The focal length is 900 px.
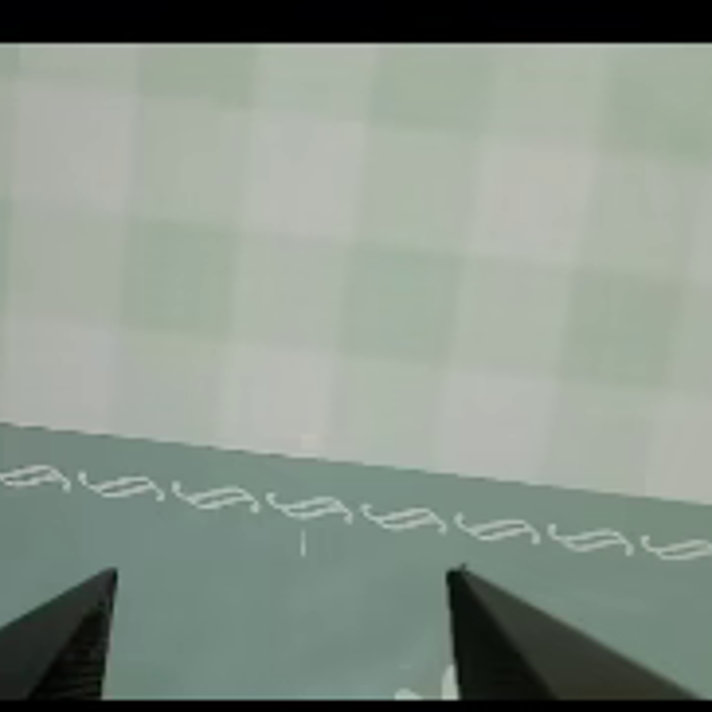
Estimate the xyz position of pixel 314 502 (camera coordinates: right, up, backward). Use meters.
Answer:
(-0.016, -0.058, -0.352)

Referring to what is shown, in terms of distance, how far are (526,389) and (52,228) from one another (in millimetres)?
191

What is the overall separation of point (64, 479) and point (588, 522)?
20.9 cm

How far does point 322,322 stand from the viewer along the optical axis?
34.5cm

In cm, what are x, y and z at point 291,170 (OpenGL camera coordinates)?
(-2.4, 6.9, -33.8)

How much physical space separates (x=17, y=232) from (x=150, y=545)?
131 millimetres

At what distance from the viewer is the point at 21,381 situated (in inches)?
13.24

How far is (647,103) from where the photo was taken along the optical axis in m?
0.35

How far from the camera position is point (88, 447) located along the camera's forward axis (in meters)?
0.34

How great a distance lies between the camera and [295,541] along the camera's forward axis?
0.35 m

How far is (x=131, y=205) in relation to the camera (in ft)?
1.09

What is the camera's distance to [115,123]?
330 millimetres

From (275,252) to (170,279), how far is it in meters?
0.04

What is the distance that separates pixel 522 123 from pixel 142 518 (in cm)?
20.8

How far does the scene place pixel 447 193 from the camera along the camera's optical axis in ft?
1.13

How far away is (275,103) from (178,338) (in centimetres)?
9.4

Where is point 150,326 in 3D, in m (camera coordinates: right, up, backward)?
(-0.078, 0.011, -0.339)

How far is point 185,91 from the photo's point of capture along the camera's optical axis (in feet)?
1.08
